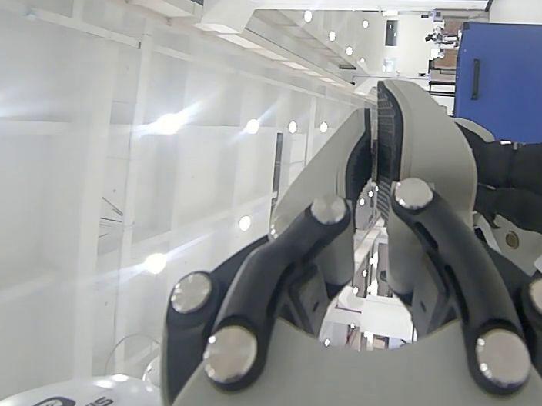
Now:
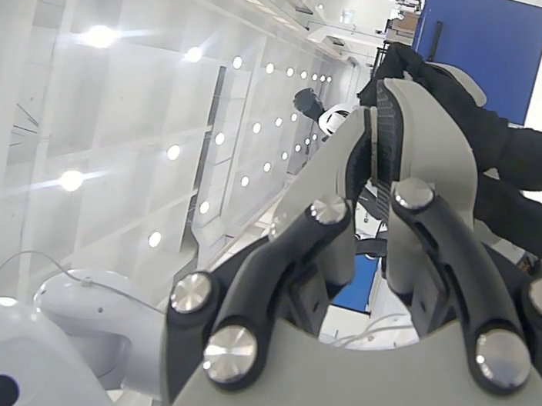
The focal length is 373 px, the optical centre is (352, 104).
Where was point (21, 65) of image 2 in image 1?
[104, 161]
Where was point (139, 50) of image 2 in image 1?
[202, 130]
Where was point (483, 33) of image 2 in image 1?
[524, 61]
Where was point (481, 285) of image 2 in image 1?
on the gripper
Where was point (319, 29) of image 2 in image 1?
[365, 82]
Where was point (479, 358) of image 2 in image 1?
on the gripper
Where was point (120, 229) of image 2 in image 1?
hidden
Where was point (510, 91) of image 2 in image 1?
out of view
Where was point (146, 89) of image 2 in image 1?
[212, 165]
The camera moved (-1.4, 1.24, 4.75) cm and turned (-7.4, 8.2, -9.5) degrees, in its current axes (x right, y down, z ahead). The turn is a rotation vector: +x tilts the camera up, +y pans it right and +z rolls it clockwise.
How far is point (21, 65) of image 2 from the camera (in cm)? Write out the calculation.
Same point in image 1: (104, 161)
Lens distortion: too large to triangulate
Depth ≈ 274.2 cm
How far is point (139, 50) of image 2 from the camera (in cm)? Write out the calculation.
Same point in image 1: (202, 130)
Lens distortion: small
Without the rotation = (202, 130) rotated by (7.4, -8.2, 9.5) degrees = (137, 50)
Disparity in x = 137 - 139 = -2 px, too small to triangulate
Depth ≈ 380.0 cm
